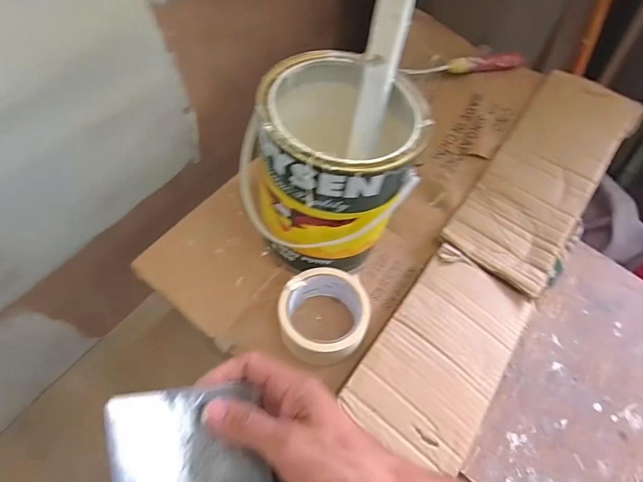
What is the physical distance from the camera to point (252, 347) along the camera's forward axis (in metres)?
0.450

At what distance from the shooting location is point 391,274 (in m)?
0.505

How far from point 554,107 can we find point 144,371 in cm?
89.6

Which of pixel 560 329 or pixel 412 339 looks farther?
pixel 560 329

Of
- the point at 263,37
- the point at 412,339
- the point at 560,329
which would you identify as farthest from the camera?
the point at 263,37

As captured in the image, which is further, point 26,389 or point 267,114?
point 26,389

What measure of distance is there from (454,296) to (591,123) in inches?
13.47

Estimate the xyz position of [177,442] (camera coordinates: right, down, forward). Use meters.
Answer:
(-0.092, 0.129, 0.254)

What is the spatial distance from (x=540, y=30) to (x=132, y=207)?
81.2 centimetres

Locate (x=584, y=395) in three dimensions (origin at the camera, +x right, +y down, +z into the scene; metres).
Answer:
(0.384, 0.226, 0.581)

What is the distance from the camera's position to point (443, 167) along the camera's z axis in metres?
0.590

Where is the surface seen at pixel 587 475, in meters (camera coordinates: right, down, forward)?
(0.354, 0.312, 0.529)

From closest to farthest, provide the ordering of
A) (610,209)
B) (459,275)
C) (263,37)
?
1. (459,275)
2. (263,37)
3. (610,209)

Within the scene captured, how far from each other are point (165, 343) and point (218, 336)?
18.13 inches

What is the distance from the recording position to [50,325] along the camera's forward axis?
67.6 cm

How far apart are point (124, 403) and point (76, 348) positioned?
619mm

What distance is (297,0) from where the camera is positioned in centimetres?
71.0

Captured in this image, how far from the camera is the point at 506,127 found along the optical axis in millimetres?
603

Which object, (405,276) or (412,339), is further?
(405,276)

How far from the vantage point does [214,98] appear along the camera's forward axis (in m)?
0.702

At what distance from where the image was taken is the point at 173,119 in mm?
637

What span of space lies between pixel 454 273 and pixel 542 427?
0.897 ft

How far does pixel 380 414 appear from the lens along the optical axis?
1.274 ft
